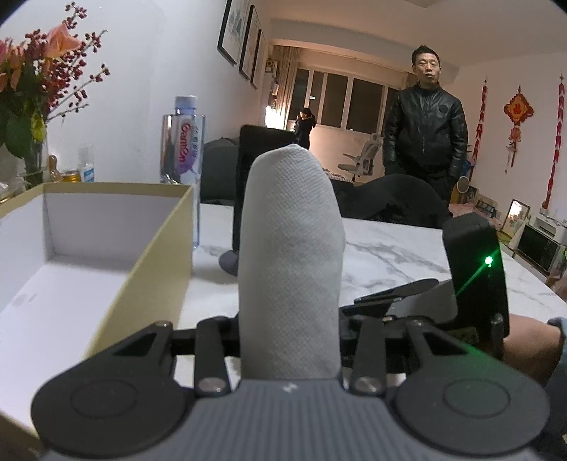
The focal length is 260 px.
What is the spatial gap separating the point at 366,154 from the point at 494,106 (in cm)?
222.4

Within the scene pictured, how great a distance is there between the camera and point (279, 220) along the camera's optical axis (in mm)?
96

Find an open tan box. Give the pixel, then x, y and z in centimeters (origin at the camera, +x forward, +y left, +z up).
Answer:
(156, 270), at (18.7, 10.4, -2.0)

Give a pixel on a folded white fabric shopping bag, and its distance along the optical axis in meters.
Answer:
(291, 248), 0.095 meters

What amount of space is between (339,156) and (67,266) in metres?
4.47

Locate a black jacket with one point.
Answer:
(425, 135)

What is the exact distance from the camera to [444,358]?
0.06 metres

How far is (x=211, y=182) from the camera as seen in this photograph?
1.19 m

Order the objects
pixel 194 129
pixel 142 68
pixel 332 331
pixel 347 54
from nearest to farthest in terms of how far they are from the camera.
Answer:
pixel 332 331 < pixel 194 129 < pixel 142 68 < pixel 347 54

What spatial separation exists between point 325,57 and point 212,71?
377.3 cm

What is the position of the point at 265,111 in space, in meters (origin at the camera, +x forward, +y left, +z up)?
(3.817, 0.396, 2.098)

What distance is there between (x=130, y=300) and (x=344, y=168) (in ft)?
13.84

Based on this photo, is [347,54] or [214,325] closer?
[214,325]

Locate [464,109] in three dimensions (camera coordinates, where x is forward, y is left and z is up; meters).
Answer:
(2.855, -2.539, 1.956)

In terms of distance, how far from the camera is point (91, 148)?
1.559 feet

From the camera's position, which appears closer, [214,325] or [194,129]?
[214,325]

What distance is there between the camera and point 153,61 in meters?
0.66

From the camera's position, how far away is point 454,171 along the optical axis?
130.6cm

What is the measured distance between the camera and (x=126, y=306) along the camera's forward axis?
5.03 inches

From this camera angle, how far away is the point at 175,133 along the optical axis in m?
0.33
